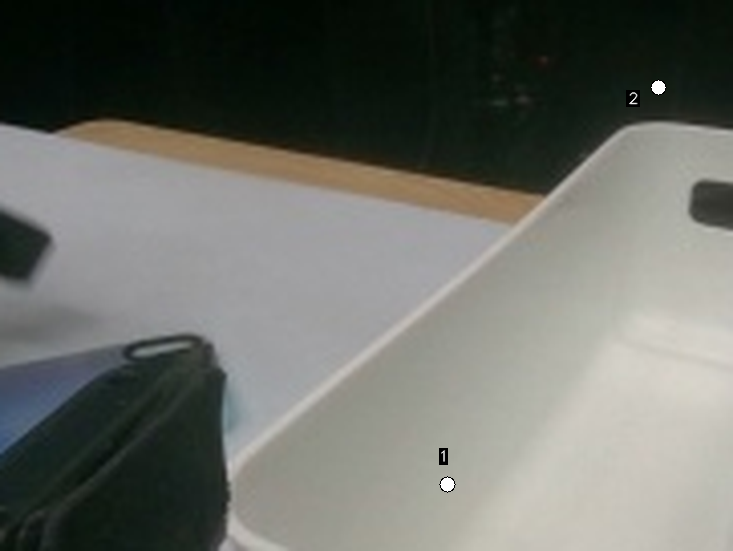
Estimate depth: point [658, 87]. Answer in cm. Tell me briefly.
Close to 184.8 centimetres.
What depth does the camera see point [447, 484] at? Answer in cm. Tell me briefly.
Estimated at 26.5 centimetres.
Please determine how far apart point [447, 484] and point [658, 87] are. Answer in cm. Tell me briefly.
~175.6 centimetres
